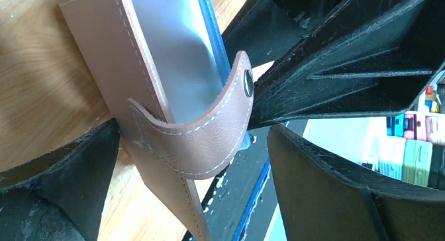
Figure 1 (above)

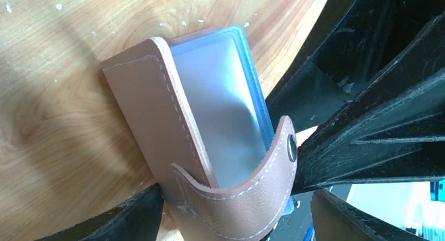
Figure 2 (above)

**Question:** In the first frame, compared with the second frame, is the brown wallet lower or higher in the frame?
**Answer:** higher

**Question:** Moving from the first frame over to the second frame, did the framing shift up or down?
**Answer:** up

